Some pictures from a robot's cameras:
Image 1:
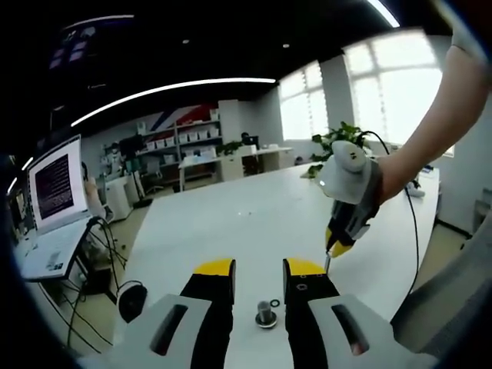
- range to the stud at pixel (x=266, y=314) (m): 0.19
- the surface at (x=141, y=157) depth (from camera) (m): 4.32
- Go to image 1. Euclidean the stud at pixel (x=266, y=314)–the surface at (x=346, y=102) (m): 2.96
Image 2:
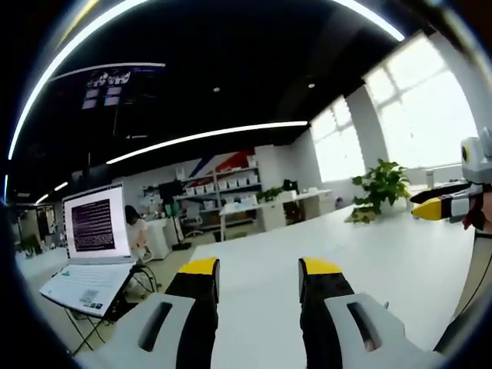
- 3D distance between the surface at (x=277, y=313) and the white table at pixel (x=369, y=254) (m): 0.40
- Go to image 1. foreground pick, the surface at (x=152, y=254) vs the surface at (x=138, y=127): surface at (x=152, y=254)
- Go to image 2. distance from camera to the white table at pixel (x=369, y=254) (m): 0.46
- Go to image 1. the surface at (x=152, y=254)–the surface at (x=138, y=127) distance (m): 5.63
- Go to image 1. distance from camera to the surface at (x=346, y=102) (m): 2.17
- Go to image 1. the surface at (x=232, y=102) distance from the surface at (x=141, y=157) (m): 3.71
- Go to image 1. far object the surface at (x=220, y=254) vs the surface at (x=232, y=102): surface at (x=232, y=102)
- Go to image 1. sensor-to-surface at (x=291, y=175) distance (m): 1.14
